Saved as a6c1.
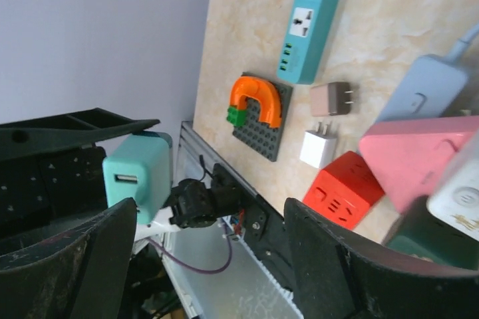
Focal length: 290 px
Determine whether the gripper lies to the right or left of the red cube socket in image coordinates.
left
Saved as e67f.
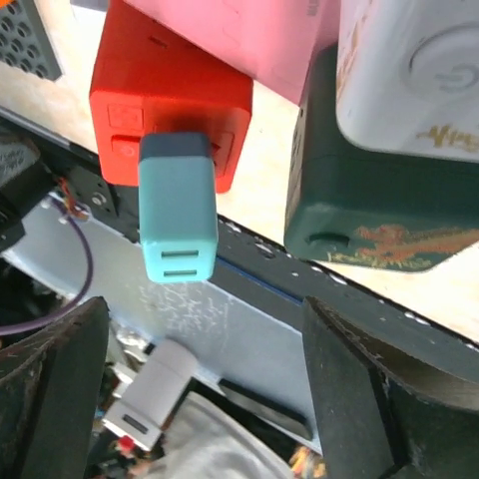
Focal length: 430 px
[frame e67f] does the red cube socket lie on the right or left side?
left
